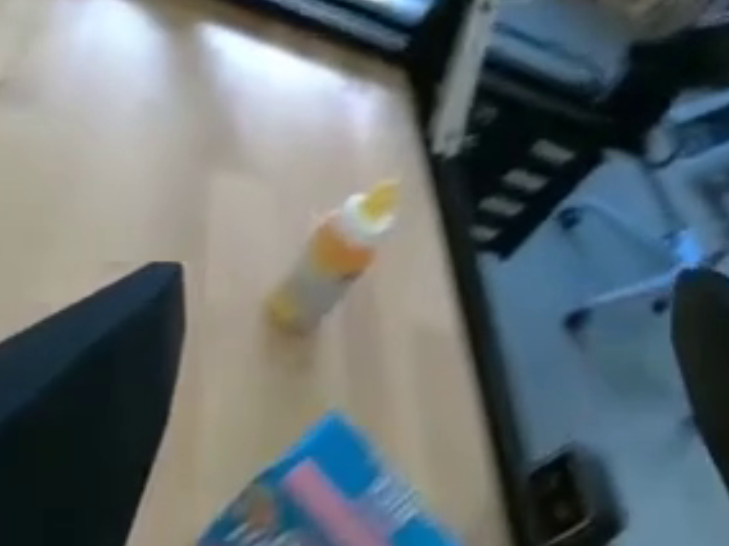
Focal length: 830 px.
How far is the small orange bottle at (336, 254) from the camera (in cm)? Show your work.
True span ≈ 3.4 cm
Edge pixels: (310, 237), (361, 271)
Span in pixels = √((361 − 310)² + (271 − 237)²) = 61 px
Depth = focal length × true span / span in pixels = 830 × 3.4 / 61 = 46.3 cm
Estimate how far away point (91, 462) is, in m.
0.079
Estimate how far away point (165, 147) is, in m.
0.552
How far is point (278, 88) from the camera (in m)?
0.665
